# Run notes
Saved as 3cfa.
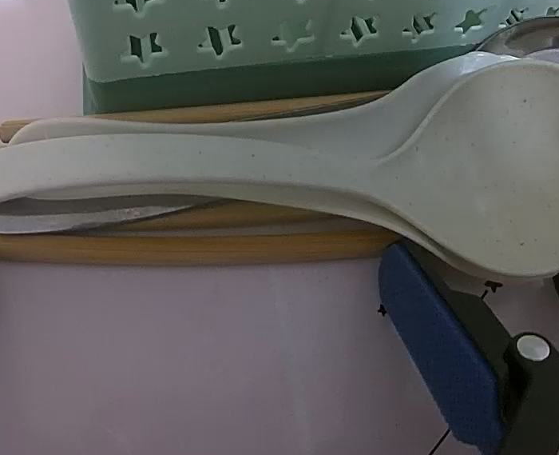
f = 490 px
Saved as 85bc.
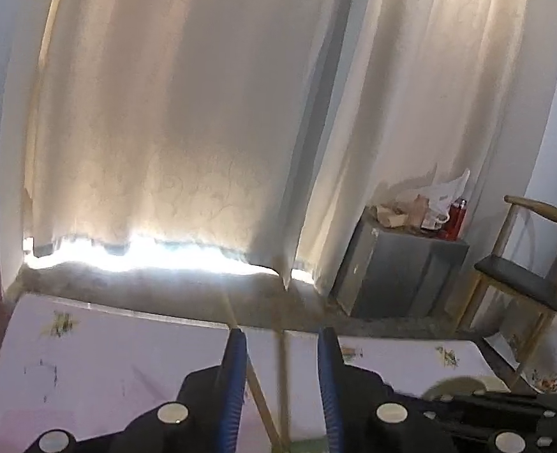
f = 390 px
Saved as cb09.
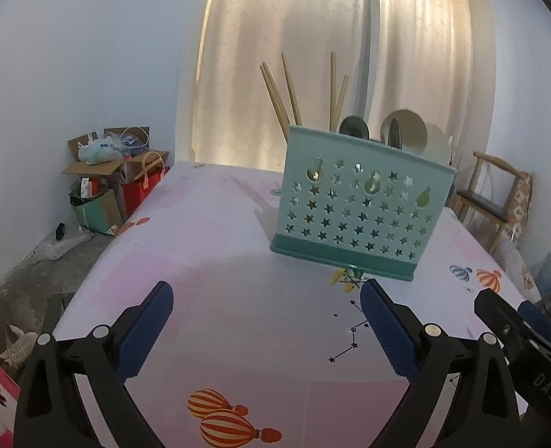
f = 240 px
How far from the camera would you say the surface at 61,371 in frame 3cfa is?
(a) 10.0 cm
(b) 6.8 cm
(a)
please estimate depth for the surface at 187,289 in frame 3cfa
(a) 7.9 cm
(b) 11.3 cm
(b)
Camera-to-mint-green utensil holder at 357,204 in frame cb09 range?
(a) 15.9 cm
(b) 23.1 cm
(b)
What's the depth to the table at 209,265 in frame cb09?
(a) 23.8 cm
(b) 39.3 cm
(a)
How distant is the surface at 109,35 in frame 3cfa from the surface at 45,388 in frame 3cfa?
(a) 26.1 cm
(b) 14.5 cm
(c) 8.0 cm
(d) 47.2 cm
(c)
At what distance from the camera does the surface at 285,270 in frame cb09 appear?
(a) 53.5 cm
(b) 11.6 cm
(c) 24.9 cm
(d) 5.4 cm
(c)
